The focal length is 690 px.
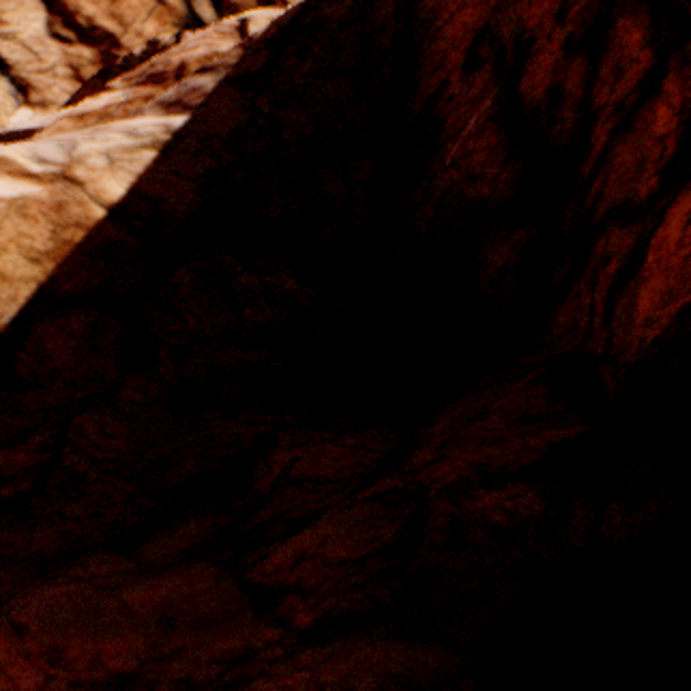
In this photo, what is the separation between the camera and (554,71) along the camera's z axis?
890 centimetres

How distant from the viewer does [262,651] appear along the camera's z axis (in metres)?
4.78

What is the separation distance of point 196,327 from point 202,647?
5086 mm

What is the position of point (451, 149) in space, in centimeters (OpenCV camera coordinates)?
(150, -265, 1029)

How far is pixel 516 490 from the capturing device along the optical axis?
5.78m

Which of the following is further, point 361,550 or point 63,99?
point 63,99

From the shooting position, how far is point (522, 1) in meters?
9.88

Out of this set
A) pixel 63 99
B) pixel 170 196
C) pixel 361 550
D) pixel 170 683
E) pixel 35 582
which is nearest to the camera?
pixel 170 683

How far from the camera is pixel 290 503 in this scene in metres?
6.69

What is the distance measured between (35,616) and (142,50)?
50.3ft

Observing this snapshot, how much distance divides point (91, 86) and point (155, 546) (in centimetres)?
1448

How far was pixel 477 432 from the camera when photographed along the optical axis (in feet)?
20.9

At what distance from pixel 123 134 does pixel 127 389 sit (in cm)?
355

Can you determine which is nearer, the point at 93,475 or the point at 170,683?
the point at 170,683

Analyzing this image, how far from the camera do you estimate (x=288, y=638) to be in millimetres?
4825

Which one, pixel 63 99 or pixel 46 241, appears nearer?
pixel 46 241

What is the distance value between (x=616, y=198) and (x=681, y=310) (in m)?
1.60

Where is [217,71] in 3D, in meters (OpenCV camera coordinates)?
(-1.98, -4.10, 11.57)

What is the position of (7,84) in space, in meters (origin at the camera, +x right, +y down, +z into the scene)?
(-13.93, -10.35, 30.63)

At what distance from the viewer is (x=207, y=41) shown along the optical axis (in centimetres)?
1514

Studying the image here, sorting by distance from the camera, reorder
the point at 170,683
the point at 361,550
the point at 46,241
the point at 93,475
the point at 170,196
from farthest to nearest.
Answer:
the point at 170,196 > the point at 46,241 > the point at 93,475 > the point at 361,550 > the point at 170,683

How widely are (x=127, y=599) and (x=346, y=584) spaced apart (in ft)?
5.75

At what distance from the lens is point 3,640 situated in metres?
5.07
